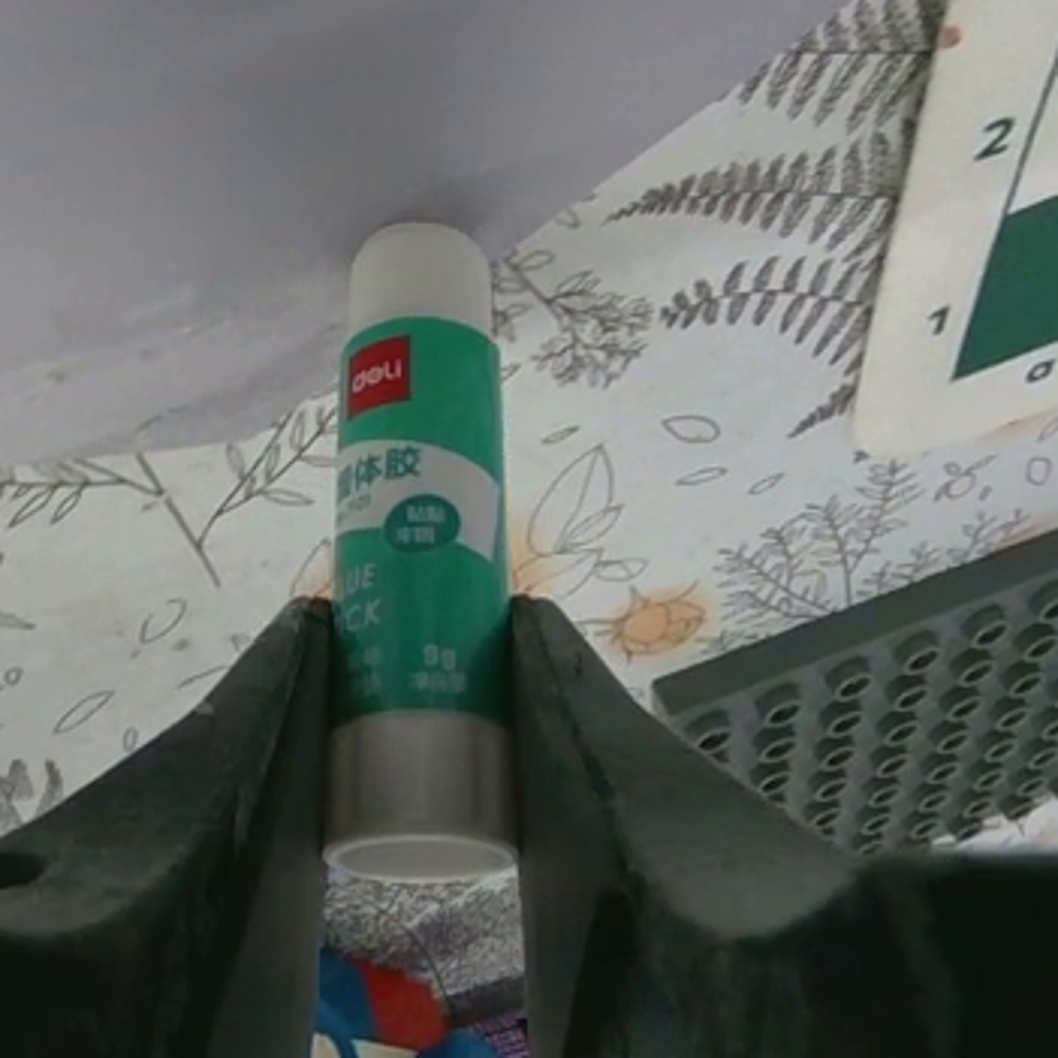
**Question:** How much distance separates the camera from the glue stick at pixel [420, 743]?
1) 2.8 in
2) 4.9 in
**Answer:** 2

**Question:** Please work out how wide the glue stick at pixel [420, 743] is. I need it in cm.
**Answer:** 1.8 cm

